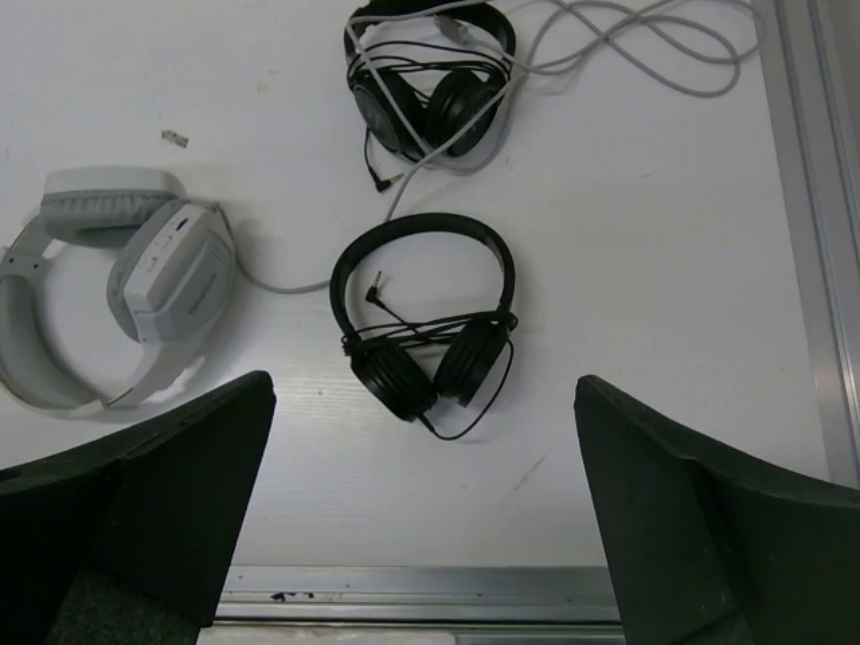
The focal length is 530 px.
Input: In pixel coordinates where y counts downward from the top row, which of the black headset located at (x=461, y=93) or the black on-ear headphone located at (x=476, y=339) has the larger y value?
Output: the black on-ear headphone
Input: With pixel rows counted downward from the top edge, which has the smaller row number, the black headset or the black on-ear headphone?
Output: the black headset
